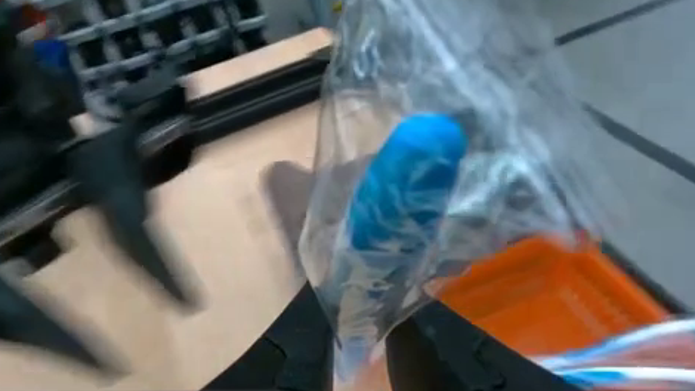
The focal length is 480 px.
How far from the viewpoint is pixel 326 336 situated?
0.075 meters

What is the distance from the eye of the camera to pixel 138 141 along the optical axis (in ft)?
0.629

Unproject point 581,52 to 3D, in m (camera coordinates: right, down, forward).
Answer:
(1.020, -0.623, 2.200)

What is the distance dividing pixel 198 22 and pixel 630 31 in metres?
1.912

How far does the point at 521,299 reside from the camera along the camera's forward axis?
0.349 metres

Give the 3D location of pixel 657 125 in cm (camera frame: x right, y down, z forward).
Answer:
(109.0, -24.6, 178.5)

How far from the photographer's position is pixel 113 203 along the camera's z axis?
0.174 meters

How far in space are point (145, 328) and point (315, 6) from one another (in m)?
2.378

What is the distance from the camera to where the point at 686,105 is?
6.066ft

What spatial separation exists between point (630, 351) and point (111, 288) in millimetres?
389

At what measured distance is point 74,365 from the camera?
145 mm

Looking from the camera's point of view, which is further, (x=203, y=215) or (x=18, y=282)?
(x=203, y=215)

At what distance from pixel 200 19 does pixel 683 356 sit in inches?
81.80

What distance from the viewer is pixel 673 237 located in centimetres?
142.4

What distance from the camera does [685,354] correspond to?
0.831 ft

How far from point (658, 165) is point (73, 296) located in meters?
1.775

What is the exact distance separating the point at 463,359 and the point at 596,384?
227 mm

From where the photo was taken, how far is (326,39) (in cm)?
68.1

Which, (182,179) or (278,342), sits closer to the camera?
(278,342)

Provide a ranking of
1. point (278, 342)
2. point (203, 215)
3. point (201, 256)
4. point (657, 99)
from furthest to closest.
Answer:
point (657, 99), point (203, 215), point (201, 256), point (278, 342)

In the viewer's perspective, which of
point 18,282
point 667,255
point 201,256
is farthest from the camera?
point 667,255

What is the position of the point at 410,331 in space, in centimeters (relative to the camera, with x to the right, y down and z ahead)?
(1.1, 2.3, 8.2)

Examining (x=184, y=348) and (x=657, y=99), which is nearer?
(x=184, y=348)
